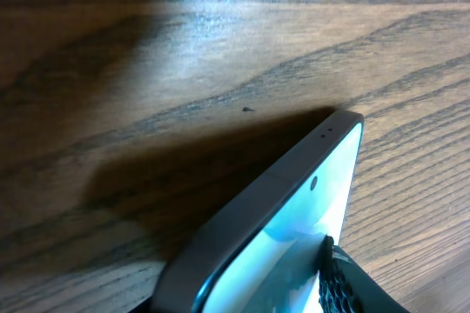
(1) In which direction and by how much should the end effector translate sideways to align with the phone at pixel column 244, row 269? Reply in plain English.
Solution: The left/right gap between the gripper fingers and the phone at pixel column 244, row 269 measures 6 mm left.
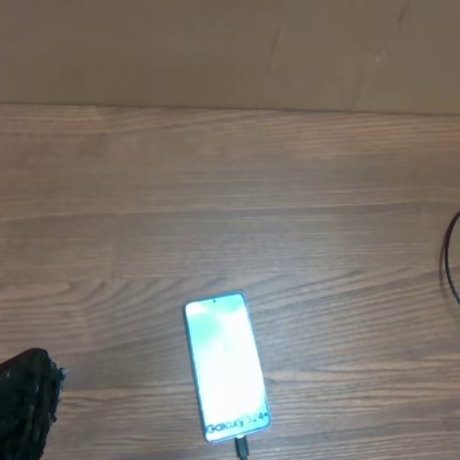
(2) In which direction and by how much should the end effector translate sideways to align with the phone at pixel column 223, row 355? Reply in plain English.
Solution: The left/right gap between the gripper fingers and the phone at pixel column 223, row 355 measures 53 mm left.
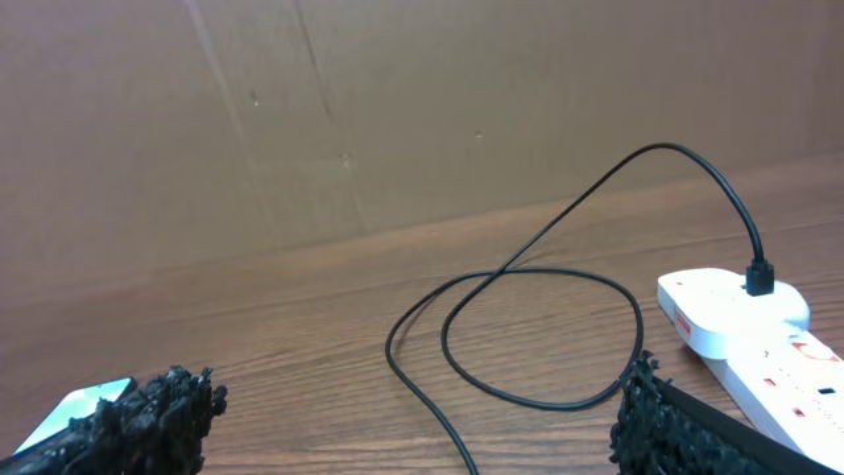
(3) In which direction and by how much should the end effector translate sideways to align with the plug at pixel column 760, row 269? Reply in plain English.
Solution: The left/right gap between the gripper fingers and the plug at pixel column 760, row 269 measures 214 mm right.
